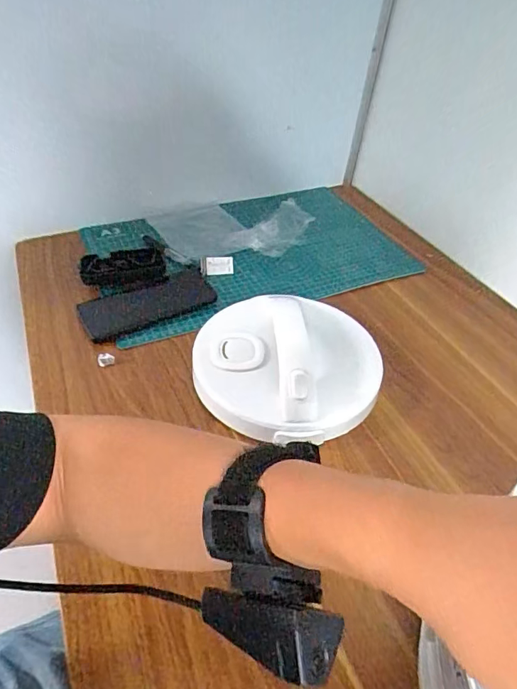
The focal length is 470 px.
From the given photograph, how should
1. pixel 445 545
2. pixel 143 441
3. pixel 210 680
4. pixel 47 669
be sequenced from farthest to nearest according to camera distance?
pixel 47 669 → pixel 210 680 → pixel 143 441 → pixel 445 545

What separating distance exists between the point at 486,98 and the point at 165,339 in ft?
2.930

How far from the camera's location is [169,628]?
0.337 meters

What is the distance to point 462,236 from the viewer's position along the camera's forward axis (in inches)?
54.00

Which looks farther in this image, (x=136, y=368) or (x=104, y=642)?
(x=136, y=368)

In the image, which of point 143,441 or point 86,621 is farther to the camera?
point 86,621

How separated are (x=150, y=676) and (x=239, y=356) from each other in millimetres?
281

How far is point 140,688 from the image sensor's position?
1.027 feet

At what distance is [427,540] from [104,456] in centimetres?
17.9

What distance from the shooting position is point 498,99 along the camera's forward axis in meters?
0.978

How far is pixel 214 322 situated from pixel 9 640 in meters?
0.376

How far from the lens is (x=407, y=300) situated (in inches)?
24.70

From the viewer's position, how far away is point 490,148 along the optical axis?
103.0cm

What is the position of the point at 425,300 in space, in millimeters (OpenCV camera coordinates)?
(221, -58, 628)

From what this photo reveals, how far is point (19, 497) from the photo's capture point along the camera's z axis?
0.925 feet

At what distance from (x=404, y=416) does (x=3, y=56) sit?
0.553 metres

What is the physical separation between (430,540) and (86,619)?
0.934 ft

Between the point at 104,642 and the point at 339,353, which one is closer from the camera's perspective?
the point at 104,642

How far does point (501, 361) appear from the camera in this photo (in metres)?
0.570

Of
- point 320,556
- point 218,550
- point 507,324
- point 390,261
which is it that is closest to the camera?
point 320,556

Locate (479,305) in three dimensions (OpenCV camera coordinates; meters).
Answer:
(0.290, -0.052, 0.621)

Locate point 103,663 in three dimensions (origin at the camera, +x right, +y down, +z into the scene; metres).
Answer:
(-0.105, 0.217, 0.322)

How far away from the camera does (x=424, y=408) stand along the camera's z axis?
1.582 ft
